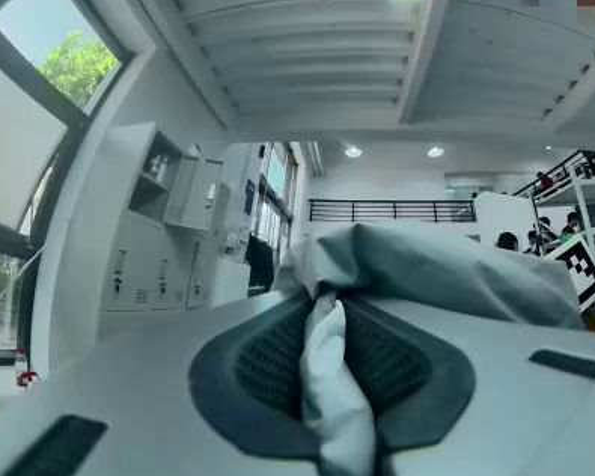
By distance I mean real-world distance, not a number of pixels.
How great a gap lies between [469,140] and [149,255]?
328.0 cm

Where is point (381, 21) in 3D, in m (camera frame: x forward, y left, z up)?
(1.167, -0.628, 1.634)

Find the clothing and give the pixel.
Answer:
(332, 389)

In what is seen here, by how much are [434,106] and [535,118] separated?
155.3 centimetres

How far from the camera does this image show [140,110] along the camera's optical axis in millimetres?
1367

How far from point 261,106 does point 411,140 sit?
1899 mm

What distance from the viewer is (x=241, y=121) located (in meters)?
2.613

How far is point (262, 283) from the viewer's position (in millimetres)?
3775

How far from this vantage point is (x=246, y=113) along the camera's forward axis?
8.519 ft

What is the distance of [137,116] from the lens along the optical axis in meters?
1.359

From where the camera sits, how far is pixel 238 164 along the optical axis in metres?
3.122

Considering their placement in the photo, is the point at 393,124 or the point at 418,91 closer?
the point at 418,91

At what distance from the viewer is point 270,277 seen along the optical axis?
388.6 cm

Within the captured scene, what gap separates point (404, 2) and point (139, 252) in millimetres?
2332

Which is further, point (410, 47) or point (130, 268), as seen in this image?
point (410, 47)

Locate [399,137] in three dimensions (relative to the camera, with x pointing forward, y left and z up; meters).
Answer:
(2.326, -1.206, 1.142)

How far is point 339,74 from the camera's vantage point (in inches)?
71.96

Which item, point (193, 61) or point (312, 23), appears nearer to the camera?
point (312, 23)
